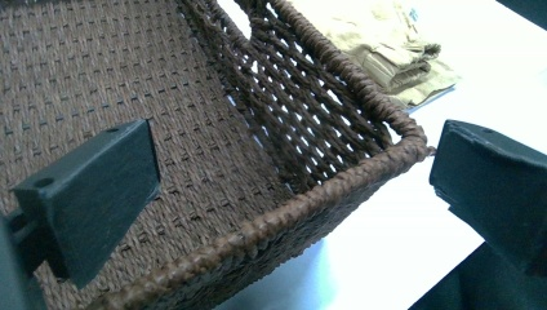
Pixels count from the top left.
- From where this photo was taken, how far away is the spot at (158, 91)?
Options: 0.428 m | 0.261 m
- 0.261 m
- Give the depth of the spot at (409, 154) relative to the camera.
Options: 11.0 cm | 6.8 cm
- 11.0 cm
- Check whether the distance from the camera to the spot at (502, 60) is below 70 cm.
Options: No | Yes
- Yes
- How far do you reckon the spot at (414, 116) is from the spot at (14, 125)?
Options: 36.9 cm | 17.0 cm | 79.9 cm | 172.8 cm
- 36.9 cm
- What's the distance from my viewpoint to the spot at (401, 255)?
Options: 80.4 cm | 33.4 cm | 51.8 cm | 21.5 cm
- 21.5 cm
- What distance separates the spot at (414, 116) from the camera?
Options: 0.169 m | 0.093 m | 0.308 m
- 0.308 m
